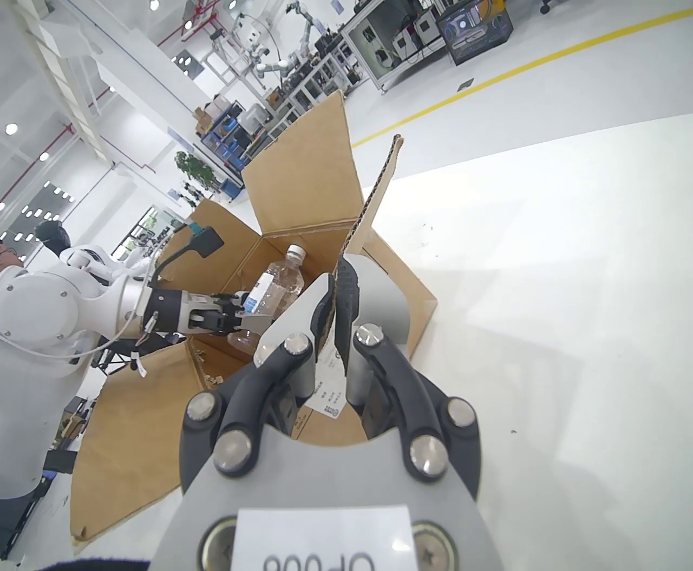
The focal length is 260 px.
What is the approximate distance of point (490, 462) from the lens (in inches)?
8.28

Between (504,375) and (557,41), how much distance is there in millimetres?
2430

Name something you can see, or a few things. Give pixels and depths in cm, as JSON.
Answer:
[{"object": "potted plant", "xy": [196, 168], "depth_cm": 640.5}, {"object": "computer case", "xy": [476, 26], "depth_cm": 198.3}]

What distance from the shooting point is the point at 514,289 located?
0.279 meters

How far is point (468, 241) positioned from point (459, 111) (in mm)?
2006

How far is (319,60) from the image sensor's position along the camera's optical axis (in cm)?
455.5

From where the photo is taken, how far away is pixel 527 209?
32.0 cm

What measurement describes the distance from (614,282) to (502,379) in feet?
0.447

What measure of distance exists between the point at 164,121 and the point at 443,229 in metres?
7.166

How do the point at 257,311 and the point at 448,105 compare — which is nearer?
the point at 257,311

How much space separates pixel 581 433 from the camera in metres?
0.180

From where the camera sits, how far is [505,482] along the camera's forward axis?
196 mm

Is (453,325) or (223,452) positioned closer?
(223,452)

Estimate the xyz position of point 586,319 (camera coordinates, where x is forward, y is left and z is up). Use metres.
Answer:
(0.218, -0.228, -0.040)

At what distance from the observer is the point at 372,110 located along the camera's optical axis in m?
3.245

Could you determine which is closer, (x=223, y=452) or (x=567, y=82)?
(x=223, y=452)

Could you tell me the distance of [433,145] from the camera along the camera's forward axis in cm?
181.0

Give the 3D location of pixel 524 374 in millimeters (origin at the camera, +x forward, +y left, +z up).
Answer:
(229, -176, -92)
